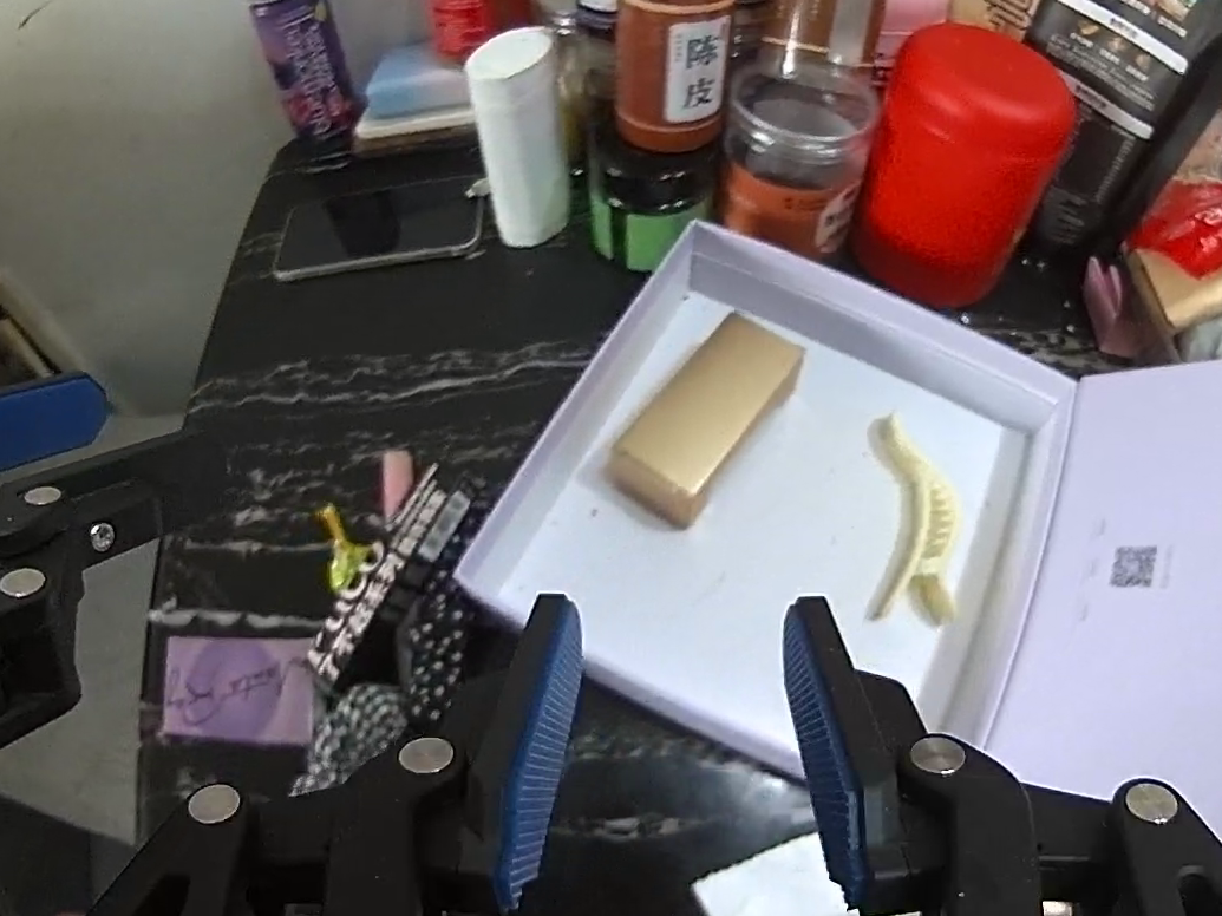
Query: Is the gold rectangular carton located at column 706, row 436 narrow enough for gripper fingers that max out at 0.86 inches? Return a boolean.
Result: false
Query: Which vertical direction in the image is the glossy red canister from the cream plastic hair clip? Answer up or down.
Result: up
Query: For the glossy red canister to end up horizontally centred in the image, which way sideways does it need to move?
Result: left
Query: Imagine someone sliding the cream plastic hair clip over to the lilac card. Right or left, in the image?
Result: left
Query: From the gold rectangular carton located at column 706, row 436, in which camera directions and by how much does the lilac card located at column 236, row 693 lie? Left/right, up/down, forward/back please. A rough figure will do.
Result: 9 inches left, 5 inches down and 2 inches back
